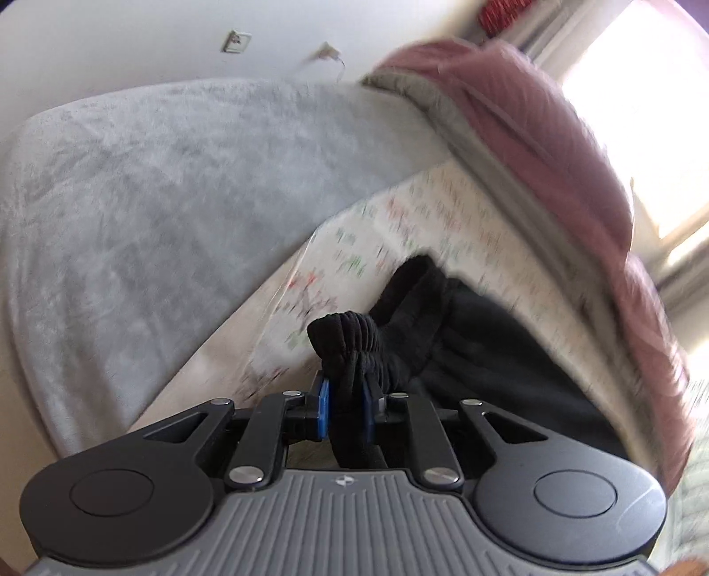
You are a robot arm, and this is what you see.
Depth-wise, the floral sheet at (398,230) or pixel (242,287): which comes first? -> Between the floral sheet at (398,230) and pixel (242,287), the one more in the foreground is pixel (242,287).
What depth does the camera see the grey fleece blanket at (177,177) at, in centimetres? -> Along the camera's viewing axis, the grey fleece blanket at (177,177) is 23.7 cm out.
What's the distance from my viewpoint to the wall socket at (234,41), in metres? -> Along the camera's viewing axis, the wall socket at (234,41) is 0.788 m out.
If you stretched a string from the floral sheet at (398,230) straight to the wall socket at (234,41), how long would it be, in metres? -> The Euclidean distance from the floral sheet at (398,230) to the wall socket at (234,41) measures 0.970 m.
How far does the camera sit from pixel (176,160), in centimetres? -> Relative to the camera, pixel (176,160) sits at a depth of 24.2 cm.
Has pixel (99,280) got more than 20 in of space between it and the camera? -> no
